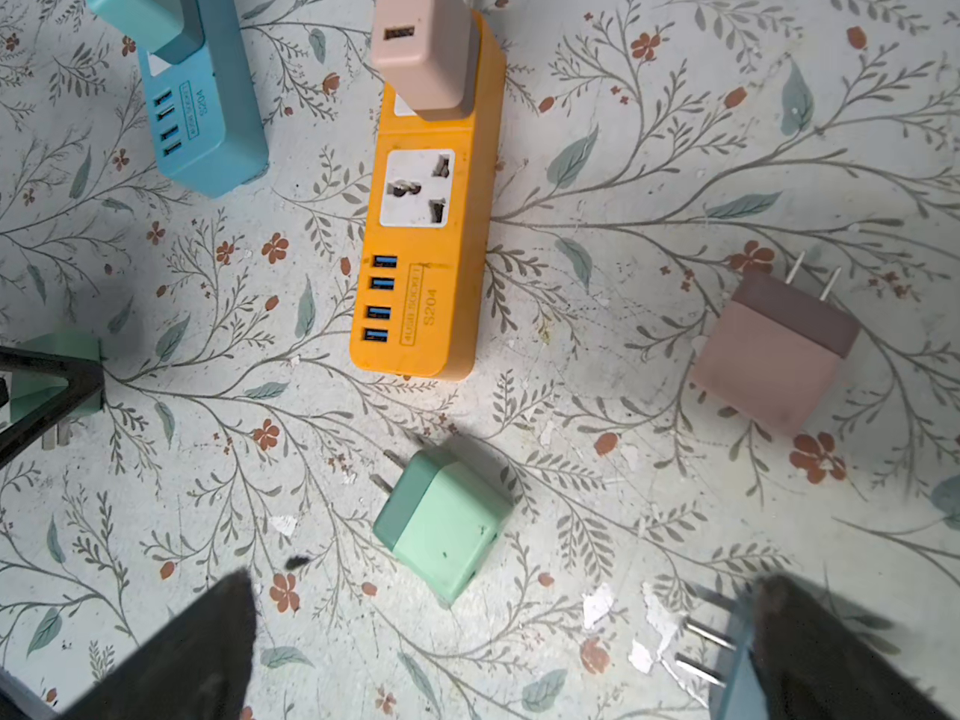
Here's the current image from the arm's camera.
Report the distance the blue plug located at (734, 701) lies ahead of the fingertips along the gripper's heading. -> Roughly 3.3 centimetres ahead of the tips.
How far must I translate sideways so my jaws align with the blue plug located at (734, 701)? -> 7.8 centimetres right, approximately.
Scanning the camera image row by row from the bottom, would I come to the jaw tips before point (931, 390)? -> Yes.
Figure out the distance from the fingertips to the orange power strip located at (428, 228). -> Around 15.8 centimetres, I'd say.
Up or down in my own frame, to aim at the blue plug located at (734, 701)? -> Shift down, then it points at the blue plug located at (734, 701).
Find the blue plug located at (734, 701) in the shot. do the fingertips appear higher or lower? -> The fingertips are higher in the shot.
